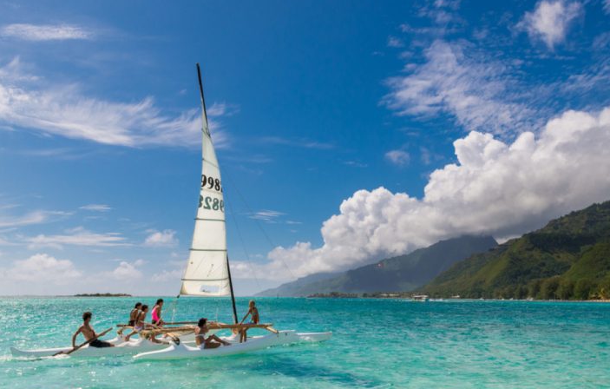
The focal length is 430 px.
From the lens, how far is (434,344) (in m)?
32.3

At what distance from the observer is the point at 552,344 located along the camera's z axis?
31583 millimetres

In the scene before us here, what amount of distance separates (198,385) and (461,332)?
32330mm

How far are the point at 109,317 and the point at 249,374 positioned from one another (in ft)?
221

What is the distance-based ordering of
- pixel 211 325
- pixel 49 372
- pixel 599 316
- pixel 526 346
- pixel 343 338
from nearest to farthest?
1. pixel 49 372
2. pixel 211 325
3. pixel 526 346
4. pixel 343 338
5. pixel 599 316

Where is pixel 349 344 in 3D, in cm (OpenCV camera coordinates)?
(333, 1121, 3216)

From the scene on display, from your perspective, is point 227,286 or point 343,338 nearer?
point 227,286

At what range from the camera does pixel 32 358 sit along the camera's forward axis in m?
23.6

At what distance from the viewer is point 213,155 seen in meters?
27.6

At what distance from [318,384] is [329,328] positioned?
32.9m

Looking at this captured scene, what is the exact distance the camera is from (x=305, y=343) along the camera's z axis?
3061 cm

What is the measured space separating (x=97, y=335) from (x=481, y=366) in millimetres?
21204

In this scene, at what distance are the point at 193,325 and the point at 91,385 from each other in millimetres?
11493

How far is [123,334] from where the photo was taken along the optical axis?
26227mm

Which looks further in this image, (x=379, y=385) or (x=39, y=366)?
(x=39, y=366)

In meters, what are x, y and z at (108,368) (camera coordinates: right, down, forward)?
(-9.61, 8.57, 21.62)

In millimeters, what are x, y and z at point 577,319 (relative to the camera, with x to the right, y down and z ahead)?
(42767, 19616, 66186)

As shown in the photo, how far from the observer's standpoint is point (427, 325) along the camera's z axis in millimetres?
55037

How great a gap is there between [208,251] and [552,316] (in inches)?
2851

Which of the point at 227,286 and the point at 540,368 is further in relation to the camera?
the point at 227,286

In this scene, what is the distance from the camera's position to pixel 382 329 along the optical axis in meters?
47.6

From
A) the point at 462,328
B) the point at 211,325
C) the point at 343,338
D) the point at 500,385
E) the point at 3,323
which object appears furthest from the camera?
the point at 3,323

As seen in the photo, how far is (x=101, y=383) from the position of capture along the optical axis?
59.3ft
